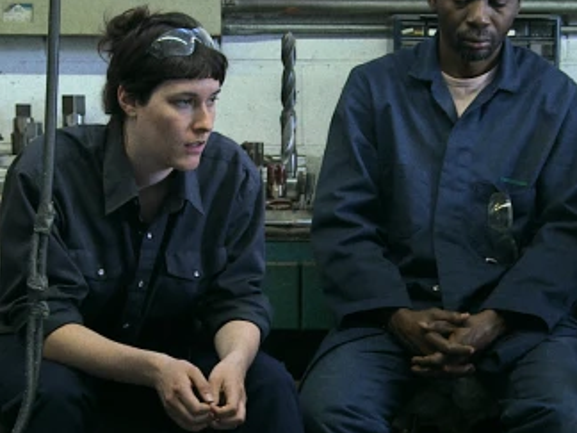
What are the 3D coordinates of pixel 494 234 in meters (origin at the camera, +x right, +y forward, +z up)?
(0.38, 2.91, -0.03)

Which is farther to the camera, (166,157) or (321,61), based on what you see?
(321,61)

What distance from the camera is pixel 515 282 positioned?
111 inches

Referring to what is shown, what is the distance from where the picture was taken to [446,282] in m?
2.87

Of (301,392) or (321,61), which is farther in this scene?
(321,61)

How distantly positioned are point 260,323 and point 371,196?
1.32ft

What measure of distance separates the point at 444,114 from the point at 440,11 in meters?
0.21

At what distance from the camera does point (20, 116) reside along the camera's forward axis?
12.0 feet

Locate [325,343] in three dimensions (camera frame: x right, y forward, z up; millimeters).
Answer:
(68, 2919, -234)

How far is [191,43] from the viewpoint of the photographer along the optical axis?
264 centimetres

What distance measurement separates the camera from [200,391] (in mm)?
2483

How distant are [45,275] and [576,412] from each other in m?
0.92

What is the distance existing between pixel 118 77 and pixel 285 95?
4.07ft

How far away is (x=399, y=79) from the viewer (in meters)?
3.10

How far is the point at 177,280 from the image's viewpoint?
2.69 metres

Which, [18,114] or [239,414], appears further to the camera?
[18,114]

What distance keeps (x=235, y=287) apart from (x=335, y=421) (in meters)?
0.29

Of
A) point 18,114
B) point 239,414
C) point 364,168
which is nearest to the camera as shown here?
point 239,414

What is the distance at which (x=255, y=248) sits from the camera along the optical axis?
2.76m

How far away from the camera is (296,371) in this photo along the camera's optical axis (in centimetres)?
351

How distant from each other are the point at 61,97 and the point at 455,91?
45.9 inches

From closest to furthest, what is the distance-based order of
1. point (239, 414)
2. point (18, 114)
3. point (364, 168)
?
1. point (239, 414)
2. point (364, 168)
3. point (18, 114)

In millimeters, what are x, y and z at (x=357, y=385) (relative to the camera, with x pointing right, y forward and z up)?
(119, 2736, -294)
